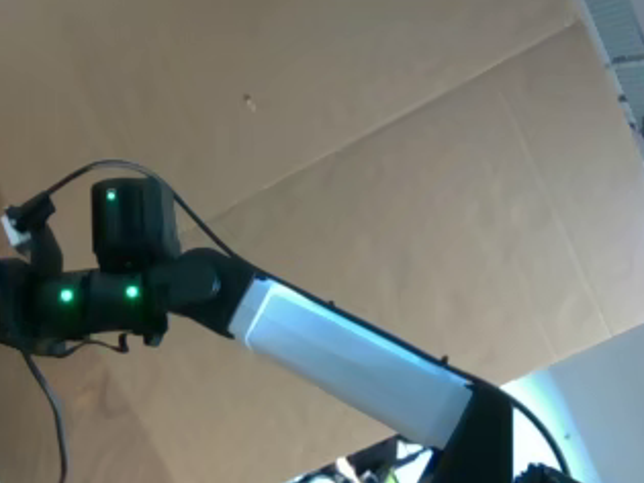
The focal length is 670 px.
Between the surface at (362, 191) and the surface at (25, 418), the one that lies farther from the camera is the surface at (362, 191).
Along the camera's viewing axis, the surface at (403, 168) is 905 millimeters out.
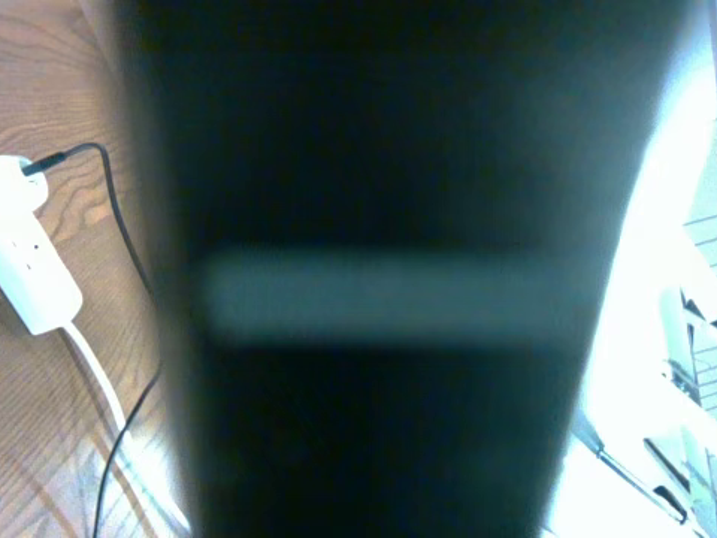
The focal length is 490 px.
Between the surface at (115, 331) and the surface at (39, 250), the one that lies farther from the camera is the surface at (115, 331).
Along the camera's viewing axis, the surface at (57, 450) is 403 millimeters out.
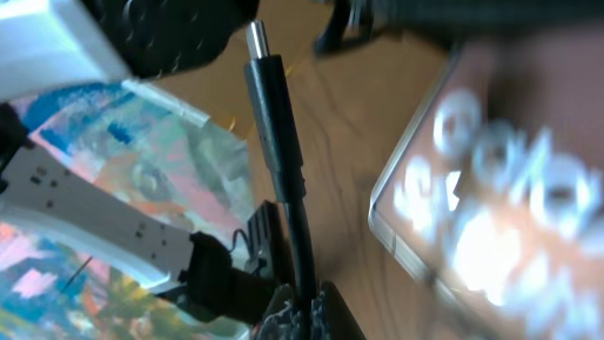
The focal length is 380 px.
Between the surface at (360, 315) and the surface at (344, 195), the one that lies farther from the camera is the surface at (344, 195).
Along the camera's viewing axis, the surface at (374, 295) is 391 millimeters out.
